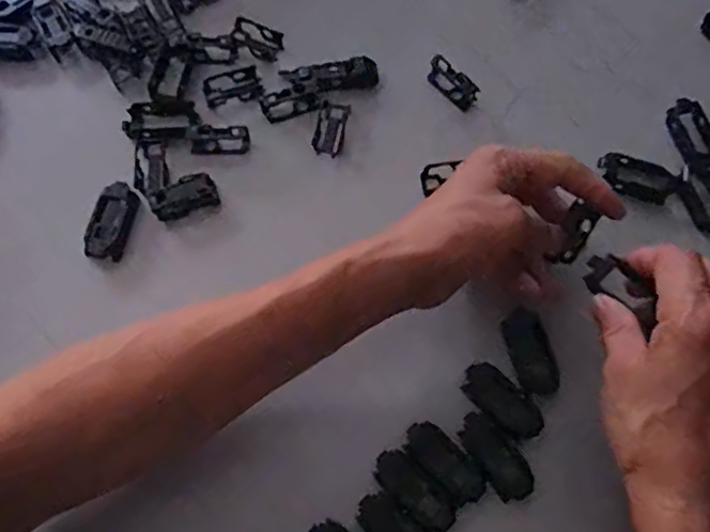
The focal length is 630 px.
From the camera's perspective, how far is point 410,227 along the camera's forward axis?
32.2 cm

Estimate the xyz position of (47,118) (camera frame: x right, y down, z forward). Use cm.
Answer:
(-21.1, -10.2, 43.5)

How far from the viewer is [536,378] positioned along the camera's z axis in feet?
1.205

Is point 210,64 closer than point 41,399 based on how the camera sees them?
No

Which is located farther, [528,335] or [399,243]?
[528,335]

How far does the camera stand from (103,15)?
45.3 cm

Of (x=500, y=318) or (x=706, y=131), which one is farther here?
(x=706, y=131)

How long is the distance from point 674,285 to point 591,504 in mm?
135

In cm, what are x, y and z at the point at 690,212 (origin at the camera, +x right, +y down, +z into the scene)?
(21.6, -3.5, 40.8)

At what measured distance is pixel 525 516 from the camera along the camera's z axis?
1.144 ft

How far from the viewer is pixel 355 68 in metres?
0.435

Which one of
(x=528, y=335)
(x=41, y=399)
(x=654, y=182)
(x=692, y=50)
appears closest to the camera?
(x=41, y=399)

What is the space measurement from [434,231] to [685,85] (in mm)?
254

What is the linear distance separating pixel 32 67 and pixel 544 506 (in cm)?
43.8

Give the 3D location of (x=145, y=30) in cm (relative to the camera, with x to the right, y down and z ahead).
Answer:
(-14.7, -16.6, 44.6)

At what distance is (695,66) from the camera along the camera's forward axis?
453 mm

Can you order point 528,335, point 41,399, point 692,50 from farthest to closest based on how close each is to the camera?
point 692,50
point 528,335
point 41,399

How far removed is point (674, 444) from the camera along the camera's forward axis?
27.7cm

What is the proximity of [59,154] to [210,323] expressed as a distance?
0.210 meters

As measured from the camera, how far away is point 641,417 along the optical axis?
0.284 metres

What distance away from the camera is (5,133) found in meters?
0.433

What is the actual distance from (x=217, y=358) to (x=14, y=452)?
0.306 feet

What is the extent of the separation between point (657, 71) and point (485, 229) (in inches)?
9.17
